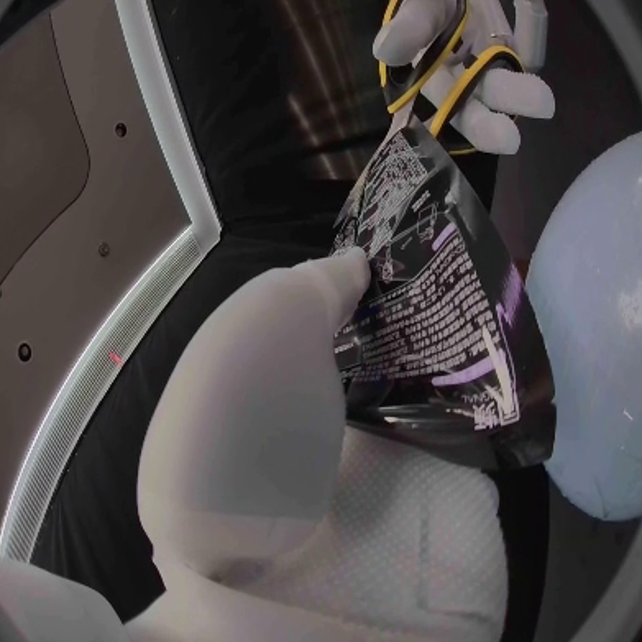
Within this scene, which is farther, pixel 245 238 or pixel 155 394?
pixel 245 238

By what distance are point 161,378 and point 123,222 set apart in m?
0.722

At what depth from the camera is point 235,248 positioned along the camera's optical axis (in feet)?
4.681

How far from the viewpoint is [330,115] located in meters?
0.939

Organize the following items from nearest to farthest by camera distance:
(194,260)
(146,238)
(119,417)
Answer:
(119,417)
(146,238)
(194,260)

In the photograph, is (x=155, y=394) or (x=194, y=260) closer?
(x=155, y=394)

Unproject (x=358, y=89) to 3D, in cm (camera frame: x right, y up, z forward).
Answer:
(19.7, 87.0, 83.1)

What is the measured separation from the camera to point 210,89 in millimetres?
882

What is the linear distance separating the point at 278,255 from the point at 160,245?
0.747m

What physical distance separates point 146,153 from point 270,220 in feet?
2.845

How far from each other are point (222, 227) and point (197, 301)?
23.43 inches

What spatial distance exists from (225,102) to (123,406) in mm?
1397

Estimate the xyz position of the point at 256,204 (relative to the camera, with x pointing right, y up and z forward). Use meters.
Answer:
(-0.420, 0.623, 1.364)

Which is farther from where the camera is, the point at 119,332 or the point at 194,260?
the point at 194,260

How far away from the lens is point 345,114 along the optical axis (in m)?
0.920

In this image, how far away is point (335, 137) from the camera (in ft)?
3.297

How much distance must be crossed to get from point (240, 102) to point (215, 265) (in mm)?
827

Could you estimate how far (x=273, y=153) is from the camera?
1.120 meters

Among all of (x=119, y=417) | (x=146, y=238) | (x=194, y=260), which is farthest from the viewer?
(x=194, y=260)

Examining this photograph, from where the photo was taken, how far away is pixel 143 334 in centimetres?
105.5

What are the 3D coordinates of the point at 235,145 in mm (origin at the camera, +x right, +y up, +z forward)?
(-498, 843, 1109)

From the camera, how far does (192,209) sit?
4.117 ft

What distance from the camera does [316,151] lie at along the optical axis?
1.075 metres
